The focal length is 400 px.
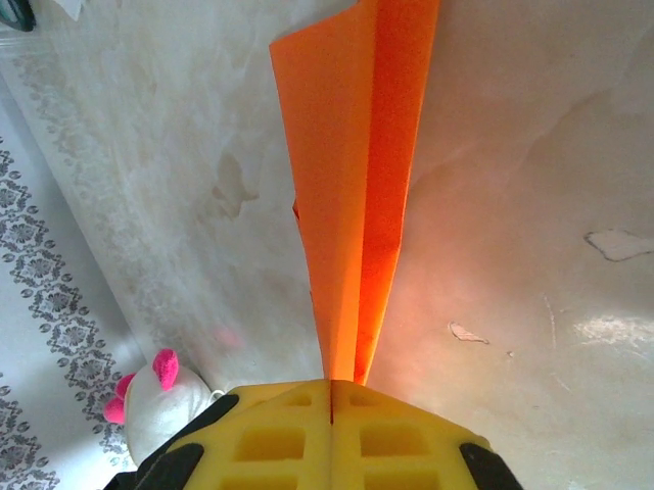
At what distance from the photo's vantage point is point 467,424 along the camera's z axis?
13.8cm

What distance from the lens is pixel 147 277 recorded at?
40.9 cm

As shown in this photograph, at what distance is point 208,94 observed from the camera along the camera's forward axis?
0.585 ft

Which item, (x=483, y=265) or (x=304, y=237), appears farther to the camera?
(x=304, y=237)

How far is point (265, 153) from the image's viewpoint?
16.4 centimetres

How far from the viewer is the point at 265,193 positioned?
0.577 ft

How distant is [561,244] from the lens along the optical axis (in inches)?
3.57

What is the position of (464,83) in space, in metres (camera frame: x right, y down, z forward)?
(0.032, -0.039, 0.093)

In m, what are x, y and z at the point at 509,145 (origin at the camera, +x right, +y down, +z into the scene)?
(0.041, -0.024, 0.091)

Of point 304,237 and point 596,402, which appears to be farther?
point 304,237

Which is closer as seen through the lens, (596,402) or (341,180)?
(596,402)

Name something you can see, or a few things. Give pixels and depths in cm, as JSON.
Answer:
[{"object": "folded orange paper", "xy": [353, 153], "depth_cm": 12.0}]

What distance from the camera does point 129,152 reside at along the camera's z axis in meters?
0.295

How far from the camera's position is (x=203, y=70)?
6.86 inches

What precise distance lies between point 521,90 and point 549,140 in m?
0.012

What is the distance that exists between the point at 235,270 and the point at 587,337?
0.589 ft

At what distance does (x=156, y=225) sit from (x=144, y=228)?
39 mm

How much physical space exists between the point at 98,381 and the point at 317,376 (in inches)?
22.59
